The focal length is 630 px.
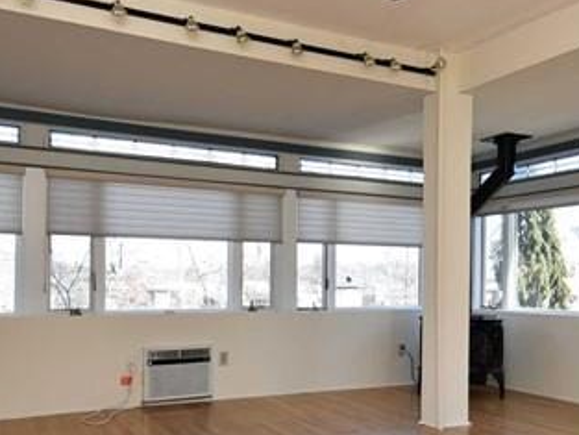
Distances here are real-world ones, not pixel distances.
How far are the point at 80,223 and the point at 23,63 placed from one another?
148 centimetres

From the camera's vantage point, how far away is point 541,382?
5.88m

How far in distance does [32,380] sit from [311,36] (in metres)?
3.38

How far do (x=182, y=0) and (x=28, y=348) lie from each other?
2954mm

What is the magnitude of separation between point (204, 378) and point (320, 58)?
293cm

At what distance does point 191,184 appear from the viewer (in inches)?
225

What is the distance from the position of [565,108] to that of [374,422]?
2942 millimetres

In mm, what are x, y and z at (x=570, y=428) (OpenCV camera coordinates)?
(2118, 1588, 4549)

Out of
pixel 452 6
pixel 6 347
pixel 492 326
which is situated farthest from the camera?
pixel 492 326

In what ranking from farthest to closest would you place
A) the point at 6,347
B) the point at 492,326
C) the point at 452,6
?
the point at 492,326 → the point at 6,347 → the point at 452,6

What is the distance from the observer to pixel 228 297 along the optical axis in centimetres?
597

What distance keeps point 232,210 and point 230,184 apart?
239 millimetres

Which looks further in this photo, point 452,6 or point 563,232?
point 563,232

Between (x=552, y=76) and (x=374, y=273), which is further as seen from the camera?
(x=374, y=273)

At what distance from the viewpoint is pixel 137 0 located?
12.2 feet

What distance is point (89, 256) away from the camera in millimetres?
5404

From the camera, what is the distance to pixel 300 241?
6.20 metres

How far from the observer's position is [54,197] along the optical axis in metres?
5.25

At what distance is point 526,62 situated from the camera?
13.5ft

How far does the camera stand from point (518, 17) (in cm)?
400

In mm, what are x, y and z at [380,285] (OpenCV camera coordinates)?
(977, 747, 6723)

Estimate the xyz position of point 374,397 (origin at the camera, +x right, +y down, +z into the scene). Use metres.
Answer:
(0.80, 1.70, 5.78)

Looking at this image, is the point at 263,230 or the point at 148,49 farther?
the point at 263,230
